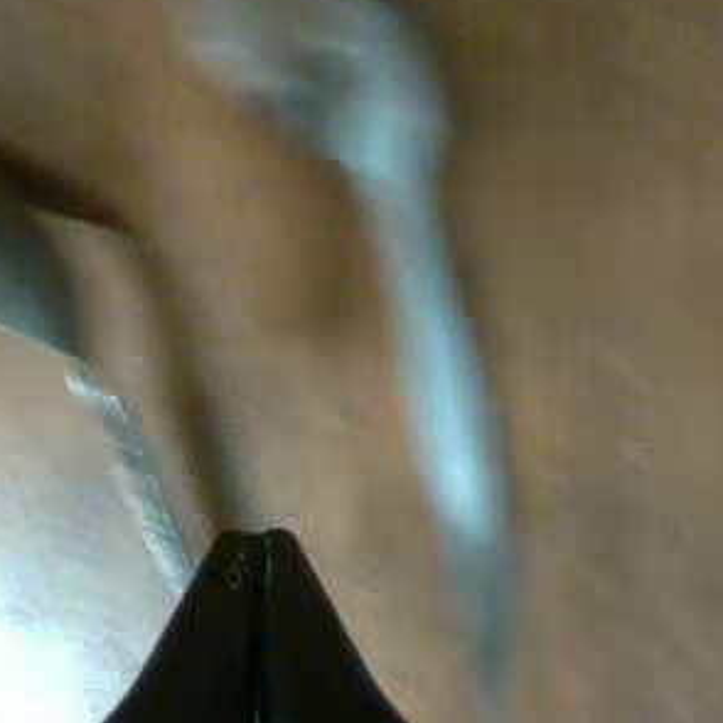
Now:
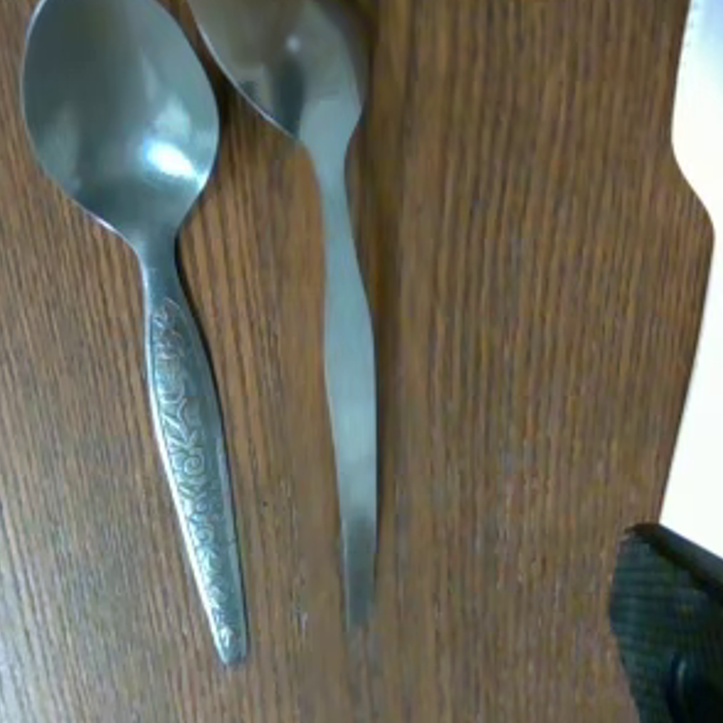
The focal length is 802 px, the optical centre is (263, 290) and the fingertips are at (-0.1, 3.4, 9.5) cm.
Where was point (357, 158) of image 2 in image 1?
[434, 174]
